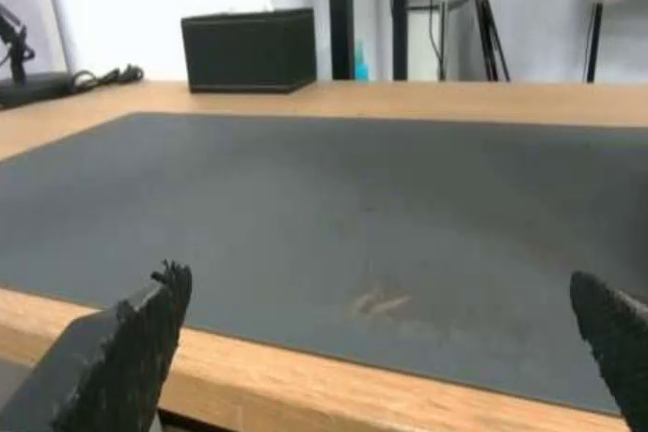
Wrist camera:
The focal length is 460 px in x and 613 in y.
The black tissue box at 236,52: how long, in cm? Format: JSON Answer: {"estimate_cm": 22.4}
